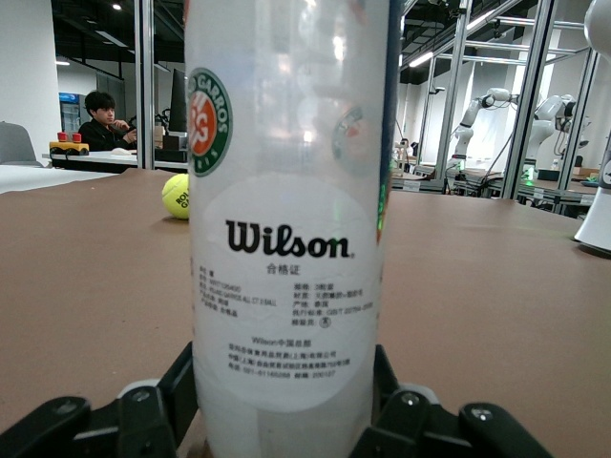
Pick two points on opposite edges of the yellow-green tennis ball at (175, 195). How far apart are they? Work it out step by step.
Actual size ≈ 6.4 cm
Edges: (175, 175), (175, 217)
Apparent size = 217 − 175 = 42 px
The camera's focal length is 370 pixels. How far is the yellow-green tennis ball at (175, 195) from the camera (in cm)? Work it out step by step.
Distance from the camera = focal length × actual size / apparent size = 370 × 6.4 / 42 = 56.4 cm
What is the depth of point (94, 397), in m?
0.17
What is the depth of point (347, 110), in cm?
9.7
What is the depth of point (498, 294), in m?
0.35
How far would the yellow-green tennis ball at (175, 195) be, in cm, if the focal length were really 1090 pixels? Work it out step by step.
Distance from the camera = focal length × actual size / apparent size = 1090 × 6.4 / 42 = 166.1 cm
